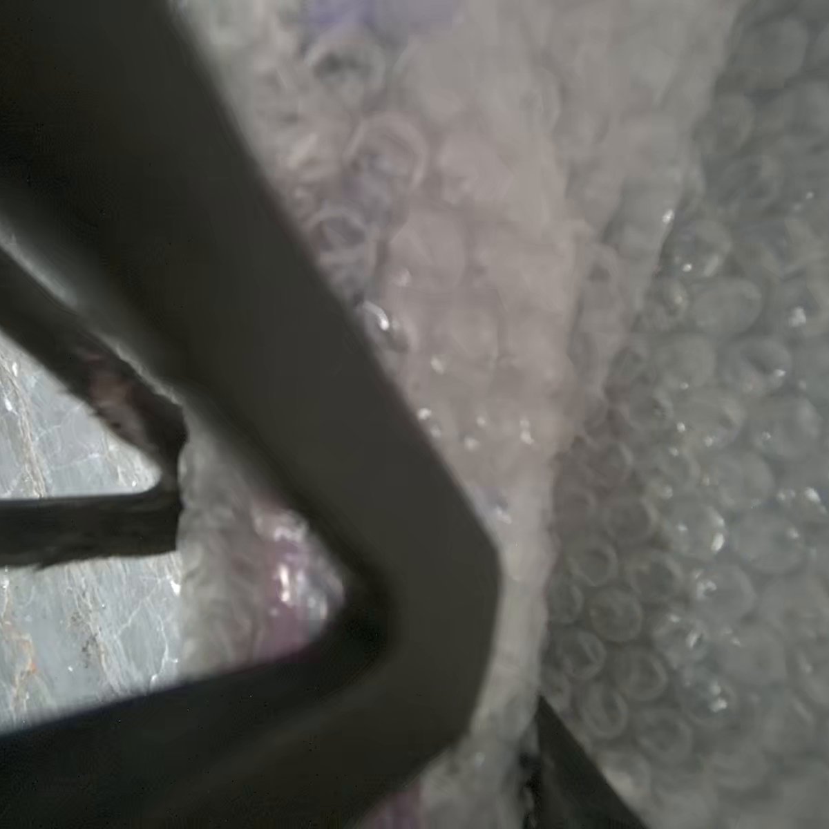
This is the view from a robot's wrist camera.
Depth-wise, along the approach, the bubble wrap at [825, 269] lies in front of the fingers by 1.4 cm.
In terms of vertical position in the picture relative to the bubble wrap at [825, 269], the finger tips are further down.
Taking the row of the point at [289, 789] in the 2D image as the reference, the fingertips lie above it.
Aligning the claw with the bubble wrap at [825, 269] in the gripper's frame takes 7.3 cm right and 7.4 cm up.
